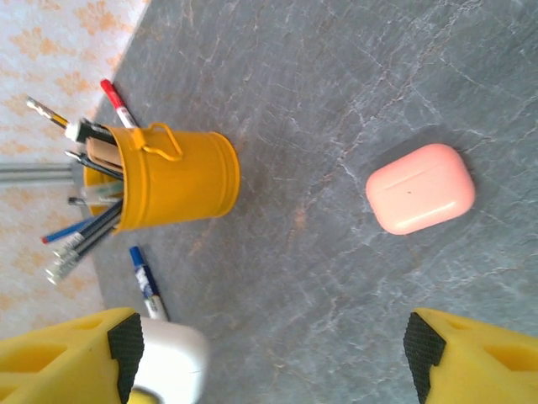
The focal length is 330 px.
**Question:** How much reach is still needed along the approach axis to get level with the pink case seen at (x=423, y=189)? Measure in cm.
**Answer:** 10.4 cm

